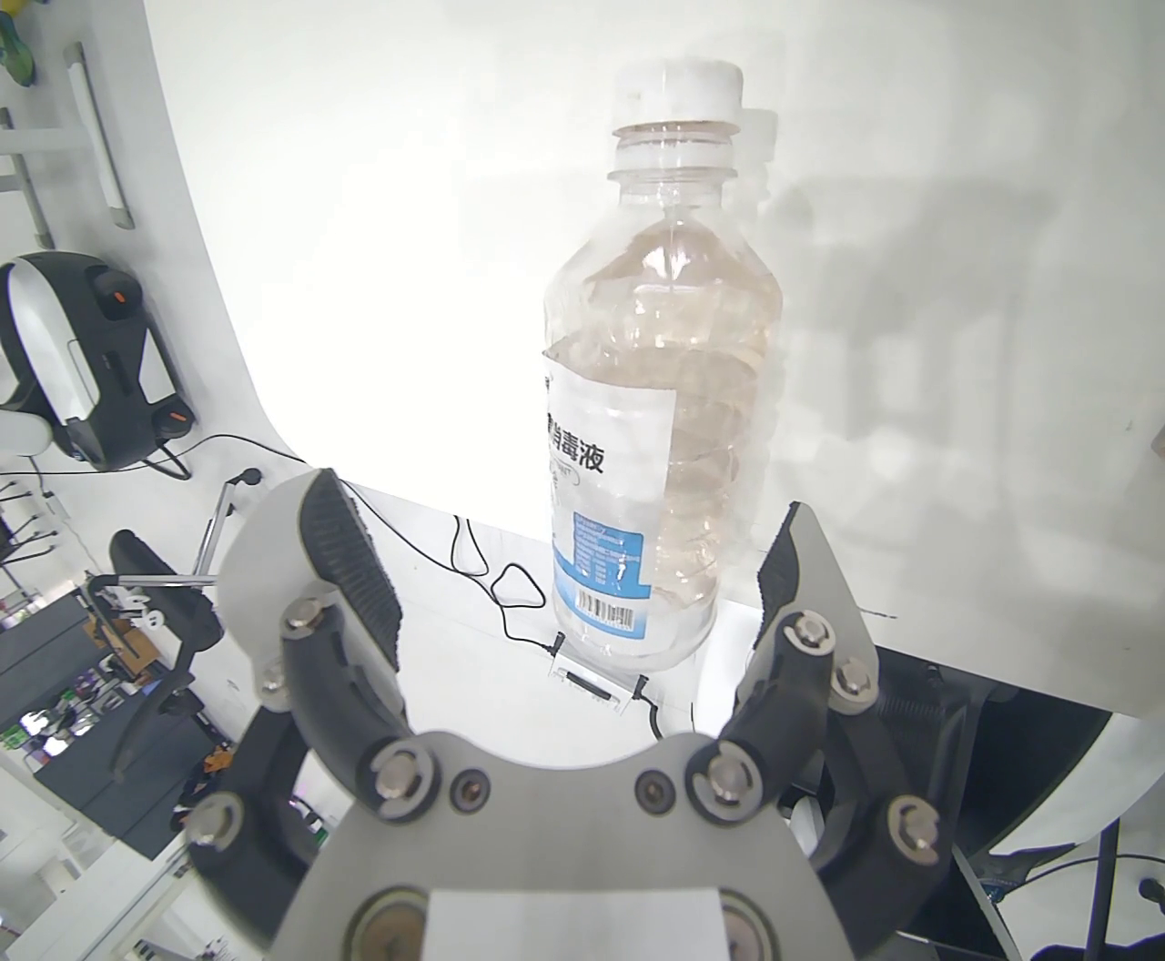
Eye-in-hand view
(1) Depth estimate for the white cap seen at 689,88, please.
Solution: 7.9 cm
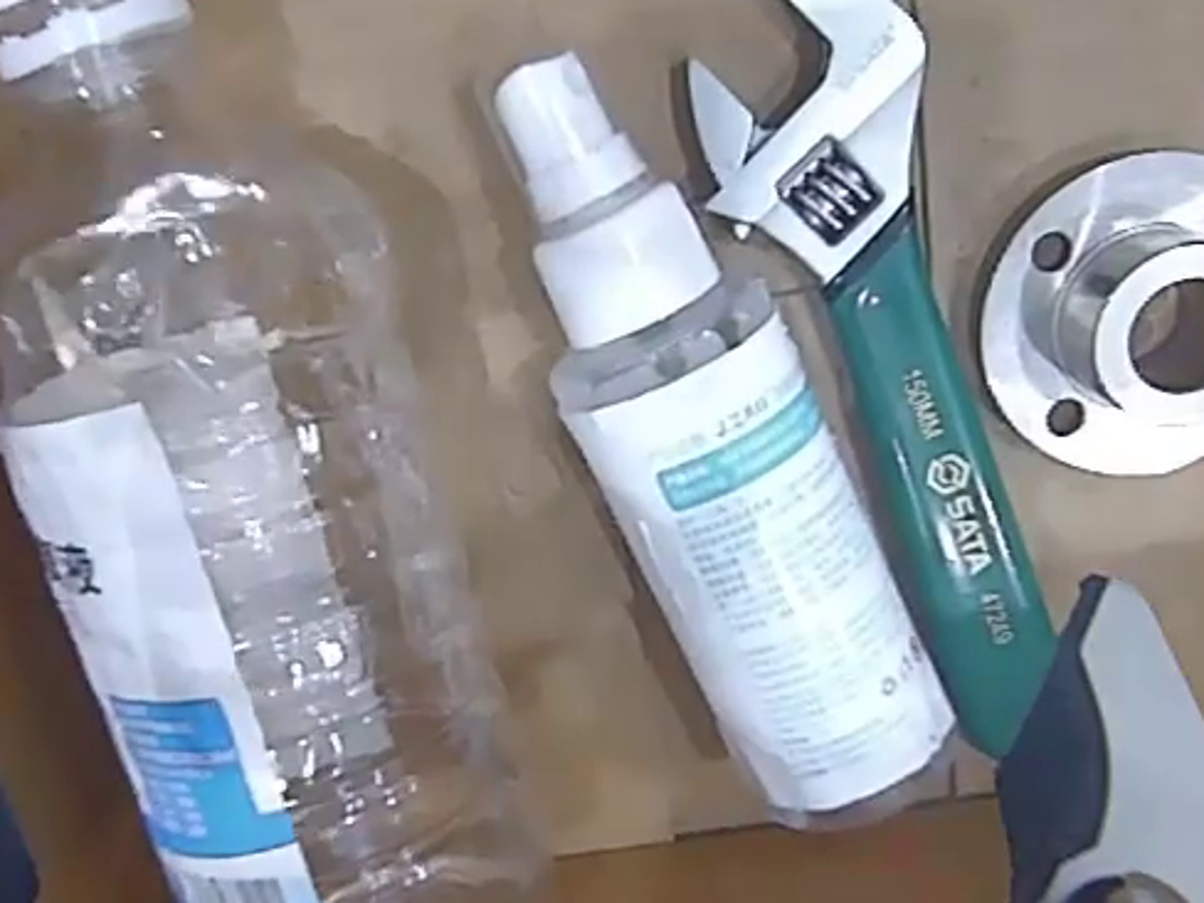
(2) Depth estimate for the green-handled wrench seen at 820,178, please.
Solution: 19.6 cm
